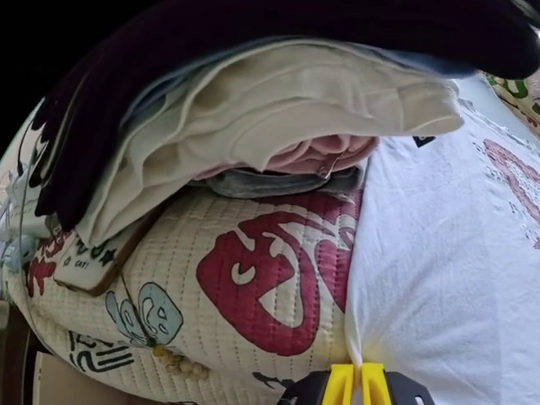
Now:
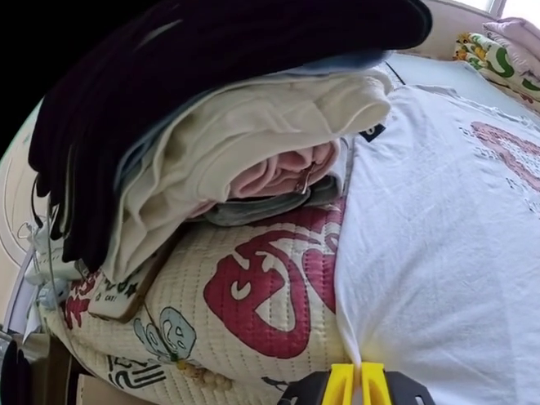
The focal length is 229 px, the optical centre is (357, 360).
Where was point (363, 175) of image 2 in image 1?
[380, 172]
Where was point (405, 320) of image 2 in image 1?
[413, 330]
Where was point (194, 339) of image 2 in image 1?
[180, 324]
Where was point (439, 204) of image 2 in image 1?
[450, 218]
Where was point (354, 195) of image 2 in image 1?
[371, 191]
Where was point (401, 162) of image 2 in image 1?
[416, 165]
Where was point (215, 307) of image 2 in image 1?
[209, 289]
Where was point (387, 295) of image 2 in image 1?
[399, 303]
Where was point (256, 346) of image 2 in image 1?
[256, 340]
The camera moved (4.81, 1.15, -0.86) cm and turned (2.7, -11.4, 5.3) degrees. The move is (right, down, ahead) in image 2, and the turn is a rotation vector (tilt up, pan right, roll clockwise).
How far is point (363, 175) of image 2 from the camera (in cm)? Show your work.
Match in image 1: (380, 172)
Lens distortion: too large to triangulate
Depth by eye ~ 25.5 cm
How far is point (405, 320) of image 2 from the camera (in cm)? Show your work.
Match in image 1: (413, 330)
Lens distortion: small
Without the rotation = (413, 330) rotated by (-2.7, 11.4, -5.3) degrees = (461, 332)
Parallax in x = 461 - 405 = 56 px
Pixels from centre = 461 - 357 = 104 px
Depth = (focal length * move right - pixels from centre * move ahead) / parallax = (229 * 4.81 - 104 * (-0.86)) / 56 = (1101.49 - (-89.44)) / 56 = 1190.93 / 56 = 21.3 cm
